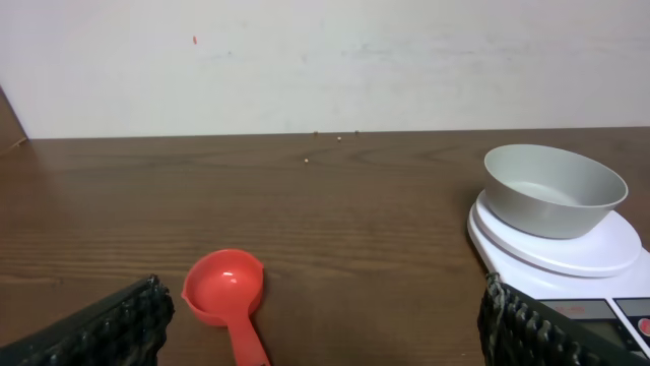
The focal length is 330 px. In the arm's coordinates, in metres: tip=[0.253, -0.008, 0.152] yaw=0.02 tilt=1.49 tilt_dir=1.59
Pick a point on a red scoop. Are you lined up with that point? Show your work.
Red scoop: pixel (221, 289)
Where the gripper would land if it went straight down: below the picture
Error right in the picture ≈ -0.096 m
Error up in the picture ≈ 0.135 m
Picture right, in the arm's axes = (cos(yaw), sin(yaw)) = (cos(0.02), sin(0.02)) = (1.000, 0.020)
Picture up, in the arm's axes = (-sin(yaw), cos(yaw)) = (-0.020, 1.000)
Move = error right * picture right + error up * picture up = -0.096 * (1.000, 0.020) + 0.135 * (-0.020, 1.000) = (-0.099, 0.133) m
New position = tip + move = (0.253, -0.008) + (-0.099, 0.133) = (0.154, 0.125) m
Distance to move = sqrt((-0.099)^2 + 0.133^2) = 0.166 m
Lined up (within 0.02 m)? 0.166 >= 0.02, so no
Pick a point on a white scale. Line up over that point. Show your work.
White scale: pixel (583, 273)
Where the gripper would land if it went straight down: below the picture
Error right in the picture ≈ 0.212 m
Error up in the picture ≈ 0.132 m
Picture right, in the arm's axes = (cos(yaw), sin(yaw)) = (cos(0.02), sin(0.02)) = (1.000, 0.020)
Picture up, in the arm's axes = (-sin(yaw), cos(yaw)) = (-0.020, 1.000)
Move = error right * picture right + error up * picture up = 0.212 * (1.000, 0.020) + 0.132 * (-0.020, 1.000) = (0.209, 0.136) m
New position = tip + move = (0.253, -0.008) + (0.209, 0.136) = (0.462, 0.128) m
Distance to move = sqrt(0.209^2 + 0.136^2) = 0.249 m
Lined up to begin with (within 0.02 m)? 0.249 >= 0.02, so no
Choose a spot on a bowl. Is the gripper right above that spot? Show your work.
Bowl: pixel (554, 191)
Where the gripper would land if it went straight down: below the picture
Error right in the picture ≈ 0.244 m
Error up in the picture ≈ 0.238 m
Picture right, in the arm's axes = (cos(yaw), sin(yaw)) = (cos(0.02), sin(0.02)) = (1.000, 0.020)
Picture up, in the arm's axes = (-sin(yaw), cos(yaw)) = (-0.020, 1.000)
Move = error right * picture right + error up * picture up = 0.244 * (1.000, 0.020) + 0.238 * (-0.020, 1.000) = (0.239, 0.243) m
New position = tip + move = (0.253, -0.008) + (0.239, 0.243) = (0.492, 0.235) m
Distance to move = sqrt(0.239^2 + 0.243^2) = 0.341 m
Lined up (within 0.02 m)? 0.341 >= 0.02, so no
